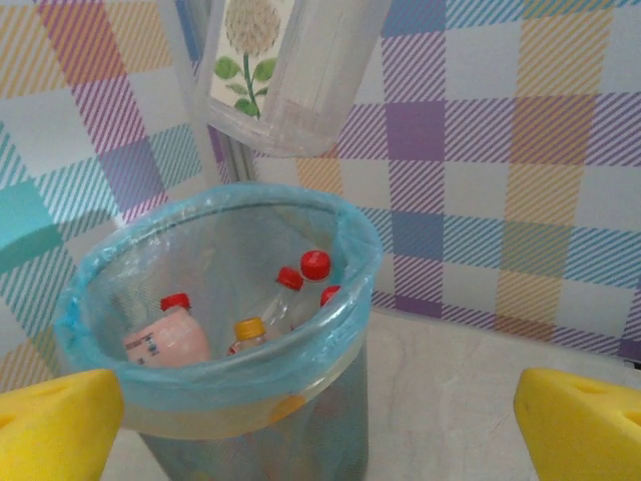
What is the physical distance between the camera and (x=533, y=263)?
0.591 meters

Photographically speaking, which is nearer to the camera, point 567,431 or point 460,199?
point 567,431

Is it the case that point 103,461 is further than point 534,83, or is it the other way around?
point 534,83

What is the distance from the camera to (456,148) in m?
0.566

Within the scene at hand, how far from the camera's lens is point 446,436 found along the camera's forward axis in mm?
469

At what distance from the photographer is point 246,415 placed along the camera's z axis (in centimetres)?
24.3

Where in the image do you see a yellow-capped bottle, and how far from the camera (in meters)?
(248, 335), 0.404 meters

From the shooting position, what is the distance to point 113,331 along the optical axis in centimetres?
35.0

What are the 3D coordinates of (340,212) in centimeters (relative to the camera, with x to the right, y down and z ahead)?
(2.4, -2.8, 38.1)

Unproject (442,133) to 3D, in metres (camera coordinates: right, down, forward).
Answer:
(0.184, -0.156, 0.566)

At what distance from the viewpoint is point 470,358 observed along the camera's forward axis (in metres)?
0.569

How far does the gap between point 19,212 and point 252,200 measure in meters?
0.274

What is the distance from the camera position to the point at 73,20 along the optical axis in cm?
47.9

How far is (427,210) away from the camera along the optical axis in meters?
0.635

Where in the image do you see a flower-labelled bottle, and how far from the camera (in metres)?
(290, 69), 0.143 metres

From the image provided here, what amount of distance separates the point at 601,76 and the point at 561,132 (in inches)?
2.80

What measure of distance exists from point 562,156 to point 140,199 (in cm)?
59.4

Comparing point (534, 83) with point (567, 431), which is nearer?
point (567, 431)

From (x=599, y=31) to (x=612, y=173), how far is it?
0.553ft

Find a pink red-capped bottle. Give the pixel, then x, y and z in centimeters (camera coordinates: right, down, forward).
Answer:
(165, 341), at (-12.5, 8.3, 32.8)
